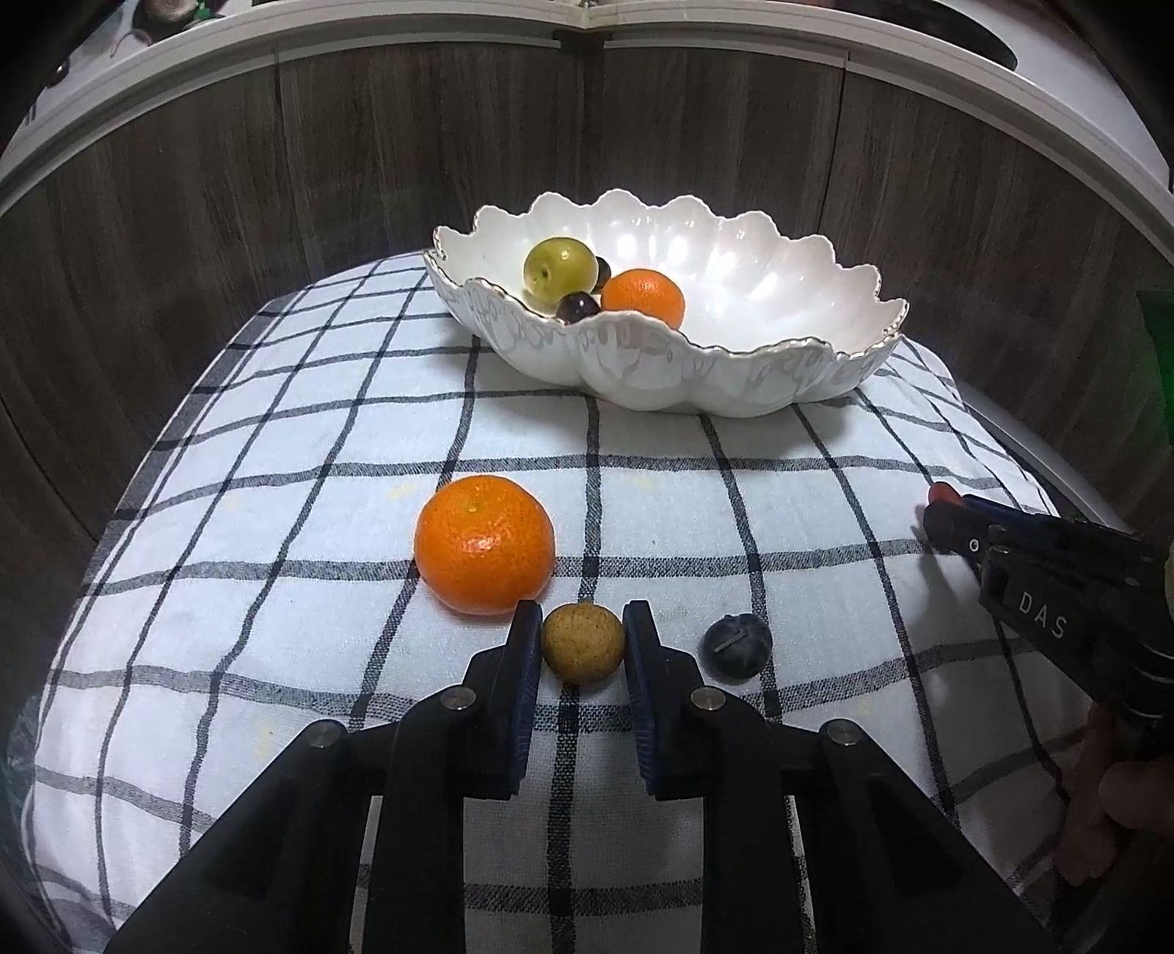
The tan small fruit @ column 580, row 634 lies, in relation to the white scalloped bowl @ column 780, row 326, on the left side of it in the image.
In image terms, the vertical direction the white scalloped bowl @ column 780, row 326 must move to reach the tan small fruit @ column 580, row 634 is down.
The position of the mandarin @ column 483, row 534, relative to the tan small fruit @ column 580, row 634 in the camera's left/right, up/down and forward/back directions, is 2.8cm to the left, 2.4cm up and 1.7cm forward.
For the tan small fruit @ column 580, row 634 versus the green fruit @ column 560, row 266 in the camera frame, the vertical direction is down.
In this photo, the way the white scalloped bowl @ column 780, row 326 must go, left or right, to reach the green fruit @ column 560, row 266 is left.
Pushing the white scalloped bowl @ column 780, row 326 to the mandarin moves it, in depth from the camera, closer
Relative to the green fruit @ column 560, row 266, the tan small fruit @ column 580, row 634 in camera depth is closer.
